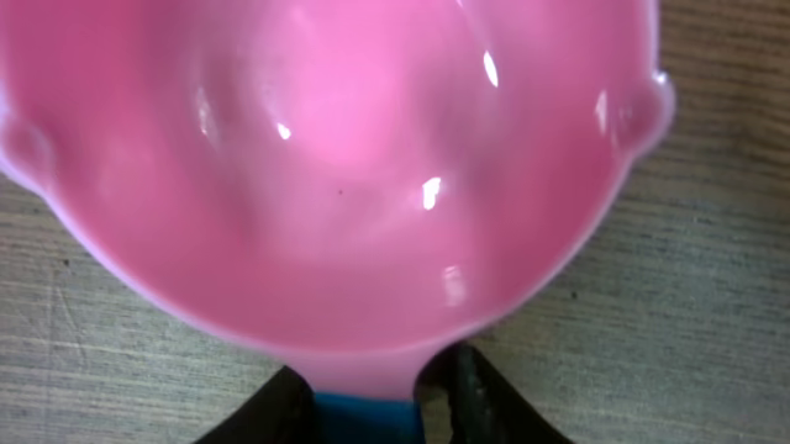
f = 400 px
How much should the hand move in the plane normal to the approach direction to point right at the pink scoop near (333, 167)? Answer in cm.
left: 1.2 cm / up: 4.6 cm
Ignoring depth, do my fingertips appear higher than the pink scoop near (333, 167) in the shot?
no
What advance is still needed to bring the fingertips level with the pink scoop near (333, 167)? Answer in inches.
0.3 in
